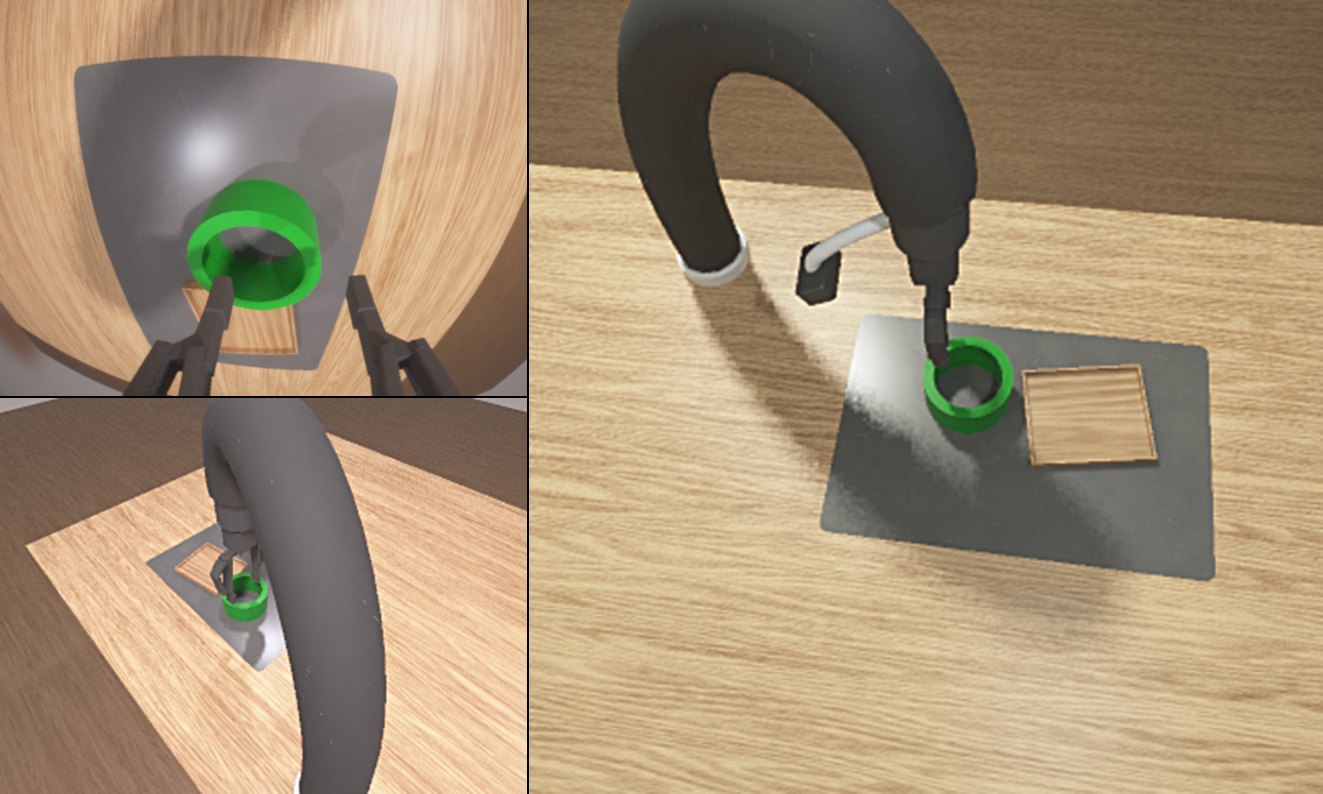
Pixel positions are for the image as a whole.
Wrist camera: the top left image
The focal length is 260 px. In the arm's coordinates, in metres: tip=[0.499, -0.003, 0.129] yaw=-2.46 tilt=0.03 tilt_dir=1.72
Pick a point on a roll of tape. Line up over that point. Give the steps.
Roll of tape: at (245, 274)
Spot straight below the gripper: (290, 239)
Offset right in the image ≈ -0.042 m
Offset up in the image ≈ -0.063 m
Image right, in the arm's axes = (cos(yaw), sin(yaw)) = (cos(-2.46), sin(-2.46)) = (-0.777, -0.630)
Image up, in the arm's axes = (-sin(yaw), cos(yaw)) = (0.630, -0.777)
Move = offset right × image right + offset up × image up = -0.042 × (-0.777, -0.630) + (-0.063) × (0.630, -0.777) = (-0.007, 0.075) m
Goal = tip + move = (0.499, -0.003) + (-0.007, 0.075) = (0.492, 0.072) m
Length of the move = √((-0.007)² + 0.075²) = 0.075 m
Lined up before the move (within 0.02 m)? 0.075 ≥ 0.02, so no
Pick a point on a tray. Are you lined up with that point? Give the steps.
Tray: at (250, 327)
Spot straight below the gripper: (290, 239)
Offset right in the image ≈ -0.050 m
Offset up in the image ≈ -0.172 m
Image right, in the arm's axes = (cos(yaw), sin(yaw)) = (cos(-2.46), sin(-2.46)) = (-0.777, -0.630)
Image up, in the arm's axes = (-sin(yaw), cos(yaw)) = (0.630, -0.777)
Move = offset right × image right + offset up × image up = -0.050 × (-0.777, -0.630) + (-0.172) × (0.630, -0.777) = (-0.070, 0.165) m
Goal = tip + move = (0.499, -0.003) + (-0.070, 0.165) = (0.429, 0.162) m
Length of the move = √((-0.070)² + 0.165²) = 0.179 m
Lined up (within 0.02 m)? 0.179 ≥ 0.02, so no
